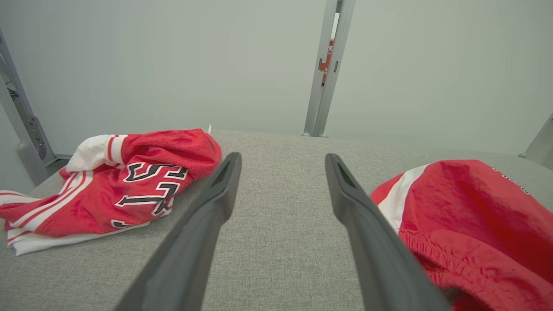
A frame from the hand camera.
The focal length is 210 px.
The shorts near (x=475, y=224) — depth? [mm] approx. 232 mm
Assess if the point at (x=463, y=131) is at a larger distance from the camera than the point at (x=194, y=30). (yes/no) yes
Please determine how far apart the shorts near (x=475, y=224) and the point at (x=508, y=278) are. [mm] approx. 73 mm
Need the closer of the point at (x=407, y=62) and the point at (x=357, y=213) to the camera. the point at (x=357, y=213)
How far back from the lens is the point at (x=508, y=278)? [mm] approx. 168 mm
